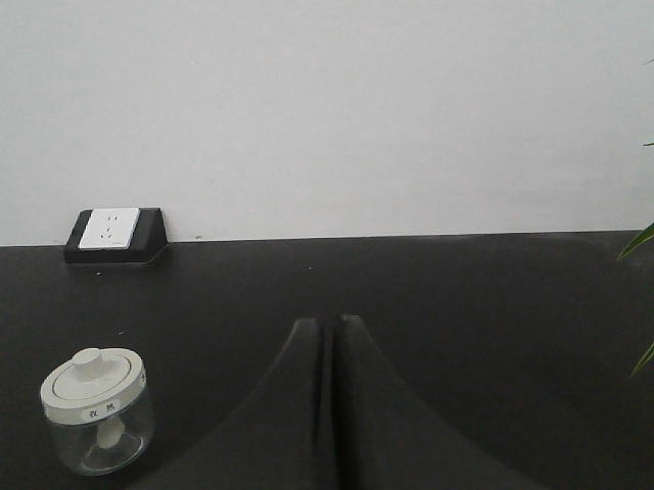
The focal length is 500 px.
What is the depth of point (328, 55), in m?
0.79
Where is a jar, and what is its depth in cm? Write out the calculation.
Location: (96, 402)
Opposite edges: (84, 349), (114, 470)
Span in pixels = sqrt((114 - 84)^2 + (470 - 349)^2) = 125 px
True span ≈ 10.4 cm
Distance from the camera = focal length * true span / span in pixels = 500 * 10.4 / 125 = 41.6 cm
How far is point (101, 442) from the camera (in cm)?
40.7
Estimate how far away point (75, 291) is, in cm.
76.2
